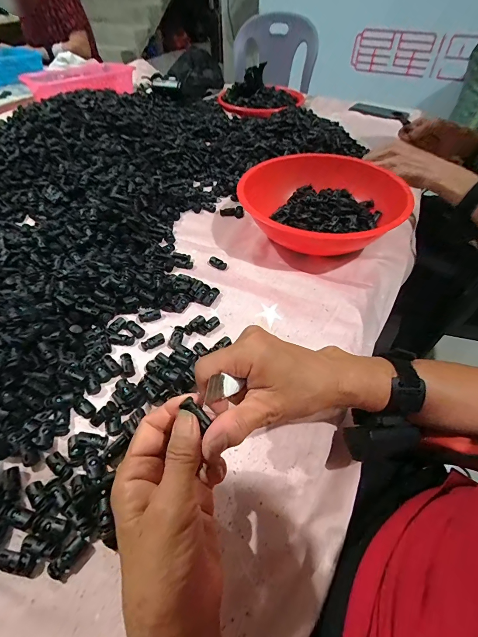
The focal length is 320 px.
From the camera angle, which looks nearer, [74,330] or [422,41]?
[74,330]

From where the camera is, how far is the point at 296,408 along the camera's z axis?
0.24m

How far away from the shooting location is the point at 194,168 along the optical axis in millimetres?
647

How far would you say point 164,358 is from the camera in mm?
357

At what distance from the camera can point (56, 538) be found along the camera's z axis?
0.25m

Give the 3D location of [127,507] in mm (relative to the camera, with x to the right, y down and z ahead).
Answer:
(-67, 114, 191)

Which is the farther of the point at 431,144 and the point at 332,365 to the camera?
the point at 431,144

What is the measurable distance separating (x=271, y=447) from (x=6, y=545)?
0.23 m

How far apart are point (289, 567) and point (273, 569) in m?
0.01

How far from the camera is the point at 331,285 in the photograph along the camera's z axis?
0.43 m

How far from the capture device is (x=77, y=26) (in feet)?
4.00

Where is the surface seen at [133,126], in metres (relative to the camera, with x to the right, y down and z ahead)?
(-0.210, -0.383, 0.631)

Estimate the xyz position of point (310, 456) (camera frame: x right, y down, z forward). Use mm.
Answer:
(67, 129, 296)

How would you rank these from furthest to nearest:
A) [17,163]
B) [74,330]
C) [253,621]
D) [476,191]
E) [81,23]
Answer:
[81,23] > [17,163] > [476,191] > [74,330] > [253,621]

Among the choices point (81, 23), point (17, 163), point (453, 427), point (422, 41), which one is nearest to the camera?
point (453, 427)

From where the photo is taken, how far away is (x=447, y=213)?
0.55 m

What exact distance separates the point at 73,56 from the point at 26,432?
1.34 meters

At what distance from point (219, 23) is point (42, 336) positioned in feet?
9.03

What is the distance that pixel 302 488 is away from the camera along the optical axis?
0.898 ft

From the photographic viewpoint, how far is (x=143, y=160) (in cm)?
59.4

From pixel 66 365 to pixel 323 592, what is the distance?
0.31 meters

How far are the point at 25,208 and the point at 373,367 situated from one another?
2.008 feet

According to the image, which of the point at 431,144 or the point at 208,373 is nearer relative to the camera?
the point at 208,373
